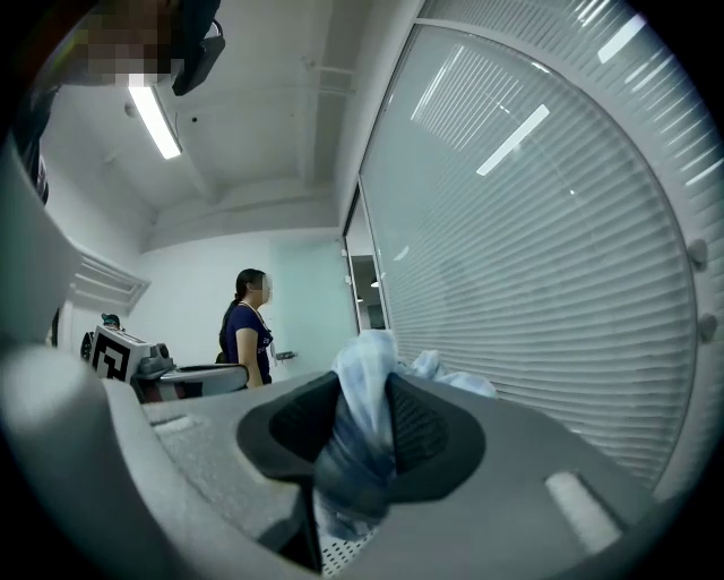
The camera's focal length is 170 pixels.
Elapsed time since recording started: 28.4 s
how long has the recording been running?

28.4 s

Pixel (217, 265) or pixel (515, 247), farther from camera?

Pixel (217, 265) sits farther back.

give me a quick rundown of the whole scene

A gripper with black jaws is holding a light blue and white patterned cloth in a white room with a large glass panel and blinds on the right. A person with dark hair in a navy top stands in the background, near a device with a black-and-white marker on it. Another person is partly visible at the top left.

Tell which is farther away: the cloth located at (365, 384) or pixel (336, 272).

Pixel (336, 272) is the farther one.

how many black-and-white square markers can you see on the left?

One

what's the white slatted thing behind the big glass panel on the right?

Window blinds

